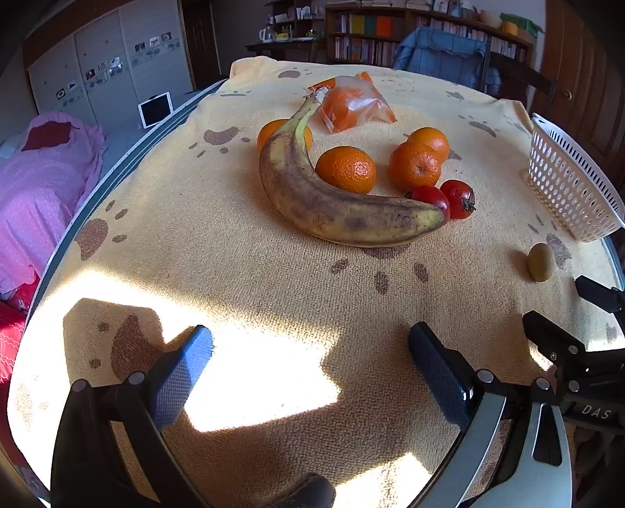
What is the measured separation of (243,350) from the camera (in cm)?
10.7

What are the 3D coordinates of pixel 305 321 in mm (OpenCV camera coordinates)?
(-3, 31, 117)

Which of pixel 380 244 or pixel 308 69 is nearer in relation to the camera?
pixel 380 244

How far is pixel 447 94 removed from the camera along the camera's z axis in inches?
13.04

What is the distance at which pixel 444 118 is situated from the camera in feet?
0.830

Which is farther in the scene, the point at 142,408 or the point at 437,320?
the point at 437,320

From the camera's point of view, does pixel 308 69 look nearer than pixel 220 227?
No

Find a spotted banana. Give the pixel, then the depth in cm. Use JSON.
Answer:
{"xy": [332, 199], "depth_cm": 12.6}

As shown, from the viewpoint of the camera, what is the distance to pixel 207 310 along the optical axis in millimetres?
119

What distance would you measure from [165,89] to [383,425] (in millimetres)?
3914

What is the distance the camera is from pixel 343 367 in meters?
0.103

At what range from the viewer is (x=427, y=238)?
0.146 metres

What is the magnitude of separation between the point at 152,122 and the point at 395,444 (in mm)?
1629

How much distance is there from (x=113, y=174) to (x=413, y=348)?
37.1cm

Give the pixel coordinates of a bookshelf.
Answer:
(390, 35)

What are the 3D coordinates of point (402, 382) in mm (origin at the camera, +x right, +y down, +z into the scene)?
(43, 58, 97)

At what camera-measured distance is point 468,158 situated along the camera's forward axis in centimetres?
20.4

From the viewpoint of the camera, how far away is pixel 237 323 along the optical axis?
4.54 inches

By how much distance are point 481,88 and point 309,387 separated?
56.36 inches
